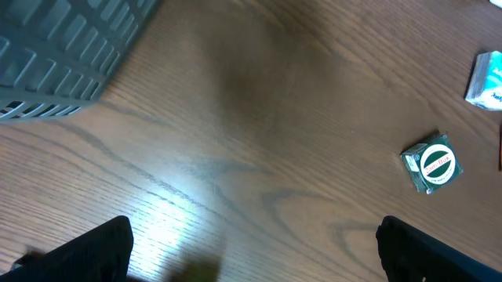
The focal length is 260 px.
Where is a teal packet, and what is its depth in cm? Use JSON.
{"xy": [483, 96], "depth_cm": 35.7}
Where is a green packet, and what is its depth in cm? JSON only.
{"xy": [429, 159], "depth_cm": 35.0}
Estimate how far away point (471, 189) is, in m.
0.389
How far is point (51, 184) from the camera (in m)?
0.302
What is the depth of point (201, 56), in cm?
32.5
